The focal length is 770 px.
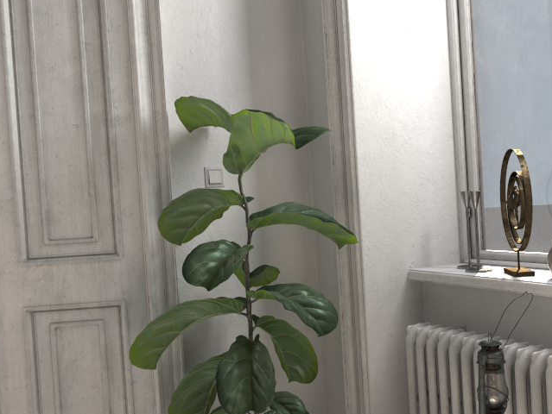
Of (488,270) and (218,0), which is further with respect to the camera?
(218,0)

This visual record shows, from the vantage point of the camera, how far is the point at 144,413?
2.89 m

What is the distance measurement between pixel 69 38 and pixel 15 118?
36 cm

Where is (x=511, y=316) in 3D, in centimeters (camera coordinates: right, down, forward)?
(79, 37, 253)

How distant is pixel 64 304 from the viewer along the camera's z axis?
288 centimetres

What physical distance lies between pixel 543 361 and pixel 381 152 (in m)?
1.03

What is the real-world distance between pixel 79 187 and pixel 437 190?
138cm

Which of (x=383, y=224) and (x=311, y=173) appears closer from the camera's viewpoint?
(x=383, y=224)

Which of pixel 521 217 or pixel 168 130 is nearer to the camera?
pixel 521 217

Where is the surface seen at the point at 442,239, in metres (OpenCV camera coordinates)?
(0.66, 0.13, 3.02)

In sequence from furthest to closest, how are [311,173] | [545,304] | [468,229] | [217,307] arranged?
[311,173], [468,229], [217,307], [545,304]

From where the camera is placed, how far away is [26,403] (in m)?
2.88

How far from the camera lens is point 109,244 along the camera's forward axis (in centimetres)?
290

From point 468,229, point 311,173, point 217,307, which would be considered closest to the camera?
point 217,307

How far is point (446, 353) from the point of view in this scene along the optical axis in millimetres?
2597

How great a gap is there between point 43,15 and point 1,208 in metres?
0.73

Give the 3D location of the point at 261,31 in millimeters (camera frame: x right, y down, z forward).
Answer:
(-58, -706, 3096)

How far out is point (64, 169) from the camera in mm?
2895

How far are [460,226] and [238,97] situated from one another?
102 cm

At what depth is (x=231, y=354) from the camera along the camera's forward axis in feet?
8.24

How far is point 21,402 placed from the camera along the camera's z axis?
288 centimetres

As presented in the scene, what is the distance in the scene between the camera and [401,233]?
2.93 meters

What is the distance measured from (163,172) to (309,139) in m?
0.76
